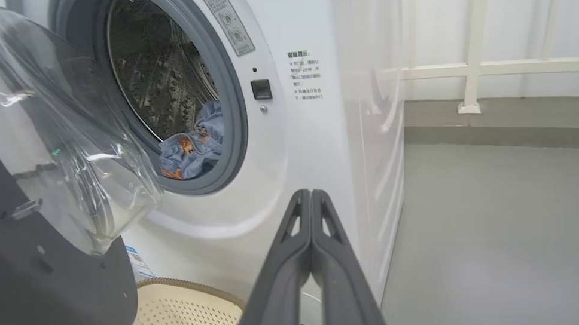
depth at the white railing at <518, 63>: 82.5 centimeters
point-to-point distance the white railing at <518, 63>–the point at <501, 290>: 69.8 centimeters
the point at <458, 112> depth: 89.3 centimeters
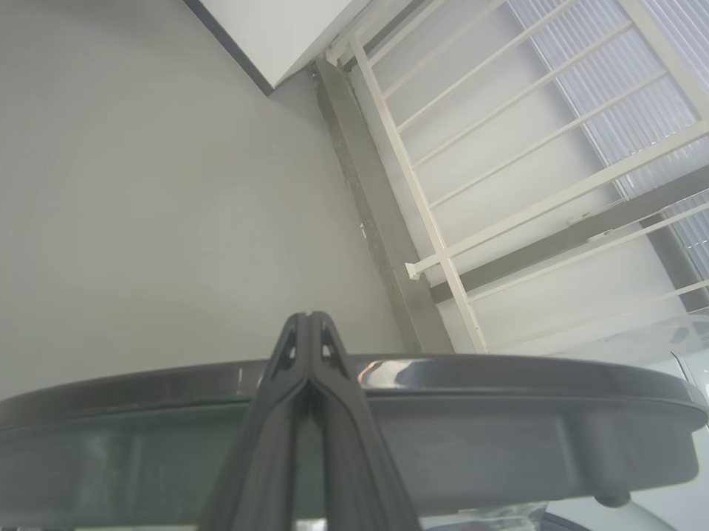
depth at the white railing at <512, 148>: 105.1 centimeters
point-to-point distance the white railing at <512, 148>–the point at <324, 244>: 59.7 centimeters
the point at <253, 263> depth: 84.2 centimeters
